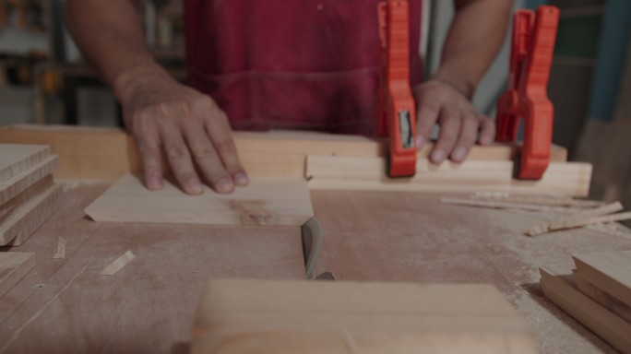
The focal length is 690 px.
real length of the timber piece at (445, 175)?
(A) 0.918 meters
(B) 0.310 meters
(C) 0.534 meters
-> (B)
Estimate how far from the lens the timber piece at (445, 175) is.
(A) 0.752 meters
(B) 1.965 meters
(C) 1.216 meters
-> (A)
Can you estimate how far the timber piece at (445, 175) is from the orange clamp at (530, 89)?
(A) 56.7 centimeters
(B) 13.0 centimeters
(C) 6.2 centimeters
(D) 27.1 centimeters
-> (B)
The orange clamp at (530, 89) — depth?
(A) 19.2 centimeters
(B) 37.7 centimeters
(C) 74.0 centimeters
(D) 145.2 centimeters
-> (C)
